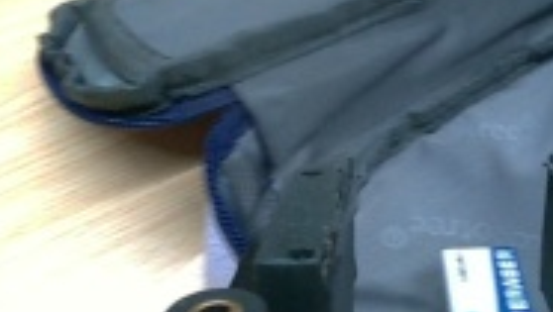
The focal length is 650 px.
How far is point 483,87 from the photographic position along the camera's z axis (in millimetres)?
203

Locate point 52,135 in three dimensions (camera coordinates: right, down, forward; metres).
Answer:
(-0.068, -0.006, 0.213)

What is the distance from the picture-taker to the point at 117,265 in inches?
7.12

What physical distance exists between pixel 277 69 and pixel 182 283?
6.2 cm

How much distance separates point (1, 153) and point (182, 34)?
6.9cm

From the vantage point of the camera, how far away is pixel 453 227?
171mm

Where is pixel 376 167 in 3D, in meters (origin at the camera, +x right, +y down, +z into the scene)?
(0.030, 0.003, 0.187)

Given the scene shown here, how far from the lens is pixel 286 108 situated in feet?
0.577

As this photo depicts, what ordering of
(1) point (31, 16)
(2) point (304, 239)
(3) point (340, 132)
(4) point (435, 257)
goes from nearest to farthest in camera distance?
(2) point (304, 239) → (4) point (435, 257) → (3) point (340, 132) → (1) point (31, 16)

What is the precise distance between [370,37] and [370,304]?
7.5cm

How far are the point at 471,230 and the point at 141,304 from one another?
0.089m

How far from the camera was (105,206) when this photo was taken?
0.194 metres

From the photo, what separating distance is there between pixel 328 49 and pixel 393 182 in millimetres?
42

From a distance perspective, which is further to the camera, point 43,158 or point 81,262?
point 43,158

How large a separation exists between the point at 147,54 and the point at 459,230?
0.319 ft

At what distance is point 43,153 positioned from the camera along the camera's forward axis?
209 millimetres

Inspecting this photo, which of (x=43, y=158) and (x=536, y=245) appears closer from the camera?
(x=536, y=245)

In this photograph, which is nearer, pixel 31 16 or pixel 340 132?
pixel 340 132

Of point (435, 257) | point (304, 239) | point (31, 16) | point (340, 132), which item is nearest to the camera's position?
point (304, 239)

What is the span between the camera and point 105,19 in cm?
21.3

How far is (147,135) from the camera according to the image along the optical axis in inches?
8.30

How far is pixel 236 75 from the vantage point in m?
0.172

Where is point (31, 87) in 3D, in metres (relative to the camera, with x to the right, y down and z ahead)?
(-0.078, -0.022, 0.228)
